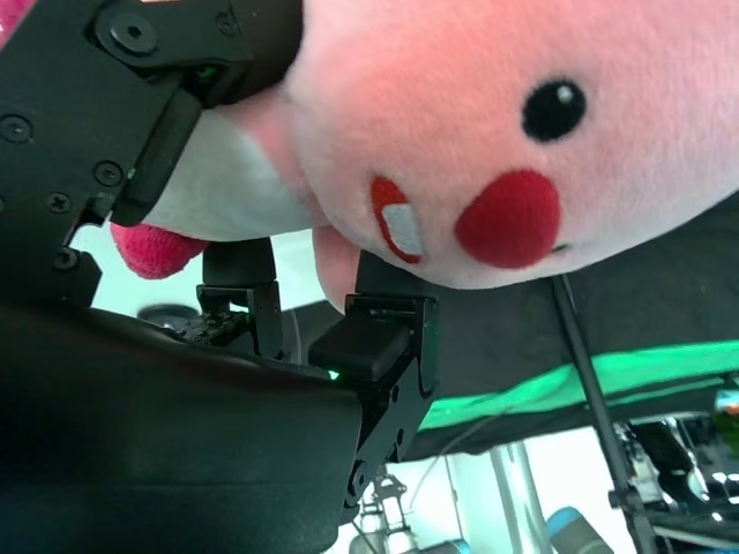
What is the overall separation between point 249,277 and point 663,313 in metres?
0.740

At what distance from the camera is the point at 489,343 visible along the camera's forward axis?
773mm

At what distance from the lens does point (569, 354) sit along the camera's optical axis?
723 mm

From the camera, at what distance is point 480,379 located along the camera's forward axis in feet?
2.483

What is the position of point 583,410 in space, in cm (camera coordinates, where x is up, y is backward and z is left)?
(-26.0, -90.3, -42.1)

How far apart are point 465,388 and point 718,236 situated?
464 mm

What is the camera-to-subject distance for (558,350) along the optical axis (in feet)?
2.410

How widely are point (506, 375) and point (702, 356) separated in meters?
0.313

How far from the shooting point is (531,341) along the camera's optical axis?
75.7 centimetres

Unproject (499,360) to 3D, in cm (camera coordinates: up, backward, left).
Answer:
(-13.4, -76.1, -21.2)

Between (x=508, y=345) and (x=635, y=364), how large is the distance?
0.651 ft

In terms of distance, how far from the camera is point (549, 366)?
28.71 inches

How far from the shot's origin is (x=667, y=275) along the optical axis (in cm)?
70.5

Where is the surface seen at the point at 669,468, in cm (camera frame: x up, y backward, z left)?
(-113.6, -271.8, -179.1)

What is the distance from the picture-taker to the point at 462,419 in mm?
821

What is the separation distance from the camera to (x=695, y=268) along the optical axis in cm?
70.0
